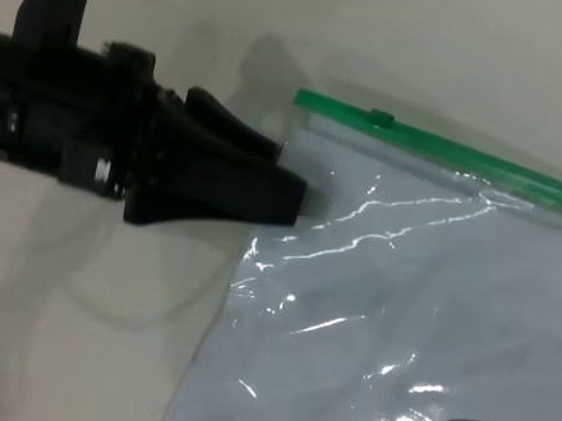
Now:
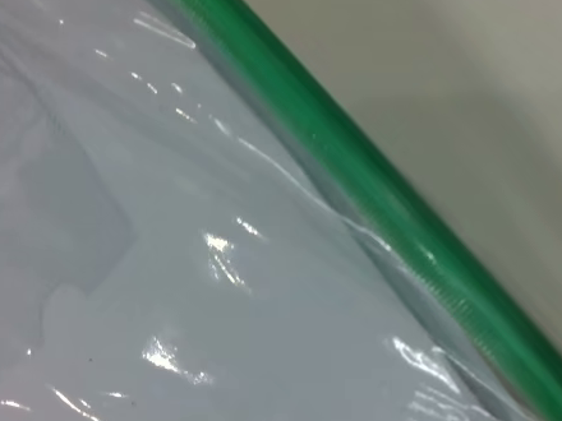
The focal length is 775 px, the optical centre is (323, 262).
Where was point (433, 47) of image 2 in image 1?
out of view
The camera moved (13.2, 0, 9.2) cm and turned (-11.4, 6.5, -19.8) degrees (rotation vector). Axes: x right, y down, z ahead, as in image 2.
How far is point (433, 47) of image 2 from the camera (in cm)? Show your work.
Same point in image 1: out of view, so can't triangulate
Depth ≈ 16.8 cm
